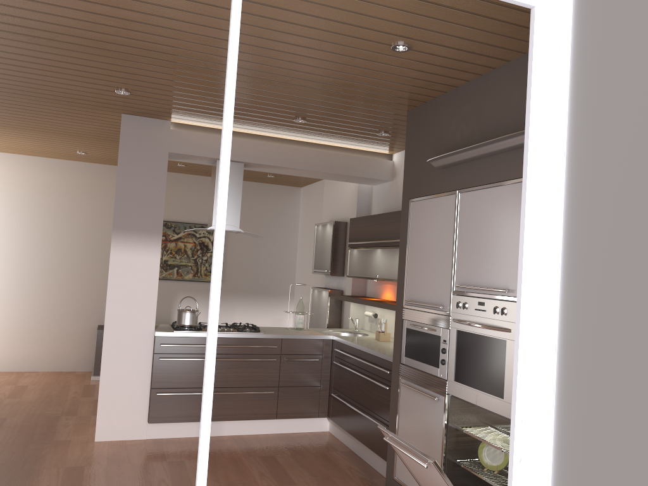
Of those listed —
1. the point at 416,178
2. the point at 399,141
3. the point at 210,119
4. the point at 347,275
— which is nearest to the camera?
the point at 416,178

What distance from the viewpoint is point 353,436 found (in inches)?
182

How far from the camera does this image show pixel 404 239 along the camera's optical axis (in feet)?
13.1

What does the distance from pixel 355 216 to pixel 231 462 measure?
2.79 metres

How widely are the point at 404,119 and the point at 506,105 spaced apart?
1.34m

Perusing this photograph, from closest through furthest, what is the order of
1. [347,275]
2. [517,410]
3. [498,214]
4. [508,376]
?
[517,410]
[508,376]
[498,214]
[347,275]

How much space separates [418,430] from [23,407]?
3.94 meters

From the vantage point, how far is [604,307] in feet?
6.46

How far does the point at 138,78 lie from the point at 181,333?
211cm

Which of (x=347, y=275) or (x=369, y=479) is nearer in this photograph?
(x=369, y=479)

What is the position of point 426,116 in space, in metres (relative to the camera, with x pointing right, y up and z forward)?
(0.70, 0.86, 3.83)

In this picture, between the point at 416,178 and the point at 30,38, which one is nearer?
the point at 30,38

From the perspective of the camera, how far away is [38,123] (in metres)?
5.25

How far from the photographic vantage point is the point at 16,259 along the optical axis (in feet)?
22.9

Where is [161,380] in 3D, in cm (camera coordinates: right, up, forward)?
(-136, -115, 467)

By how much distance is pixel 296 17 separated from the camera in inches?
105

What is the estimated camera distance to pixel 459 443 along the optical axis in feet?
11.1

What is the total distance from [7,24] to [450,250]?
9.09 feet

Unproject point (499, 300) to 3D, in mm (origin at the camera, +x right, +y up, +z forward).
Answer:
(925, -305, 2955)

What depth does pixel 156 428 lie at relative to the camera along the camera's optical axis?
4726 millimetres

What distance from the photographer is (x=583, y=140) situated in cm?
195

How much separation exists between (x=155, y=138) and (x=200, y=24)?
2125 millimetres
